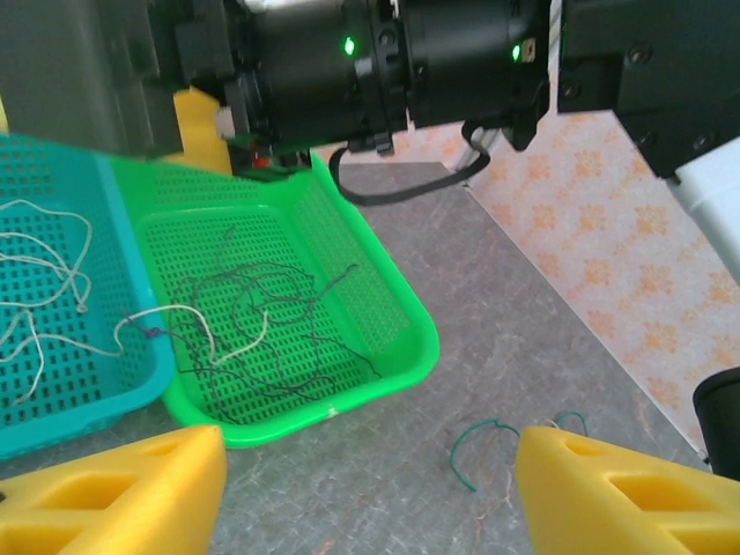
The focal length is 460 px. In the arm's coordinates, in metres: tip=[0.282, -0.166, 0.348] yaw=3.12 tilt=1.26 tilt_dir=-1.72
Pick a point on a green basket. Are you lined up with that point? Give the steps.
Green basket: pixel (405, 359)
Going straight down, the gripper lands: below the picture
Offset right in the picture ≈ 0.145 m
Offset up in the picture ≈ 0.232 m
Picture right, in the arm's axes = (cos(yaw), sin(yaw)) = (cos(3.12), sin(3.12)) = (-1.000, 0.022)
Picture up, in the arm's axes = (-sin(yaw), cos(yaw)) = (-0.022, -1.000)
Move = offset right × picture right + offset up × picture up = 0.145 × (-1.000, 0.022) + 0.232 × (-0.022, -1.000) = (-0.150, -0.229) m
Target = tip + move = (0.282, -0.166) + (-0.150, -0.229) = (0.132, -0.395) m
Distance to move = √((-0.150)² + (-0.229)²) = 0.274 m
Lined up (within 0.02 m)? 0.274 ≥ 0.02, so no
